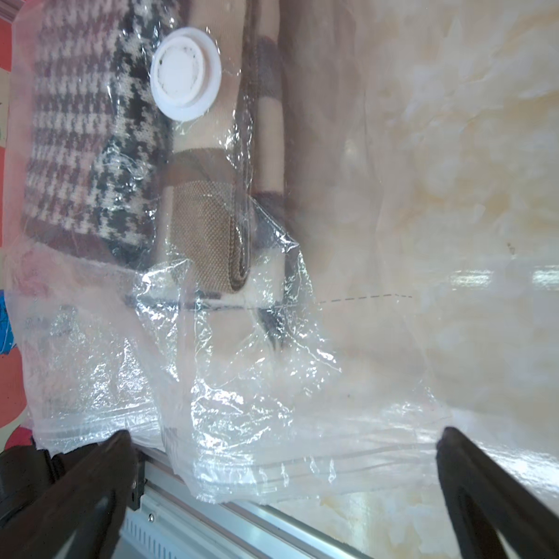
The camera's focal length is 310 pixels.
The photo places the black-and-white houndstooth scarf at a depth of 22.5 centimetres.
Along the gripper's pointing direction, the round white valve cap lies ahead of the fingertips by 16.8 centimetres.
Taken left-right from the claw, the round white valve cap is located 6.2 centimetres left.
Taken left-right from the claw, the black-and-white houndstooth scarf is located 13.0 centimetres left.
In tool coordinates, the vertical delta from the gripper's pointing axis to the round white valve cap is 10.7 centimetres up.
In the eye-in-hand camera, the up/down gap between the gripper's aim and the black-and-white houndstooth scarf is 7.1 centimetres up.
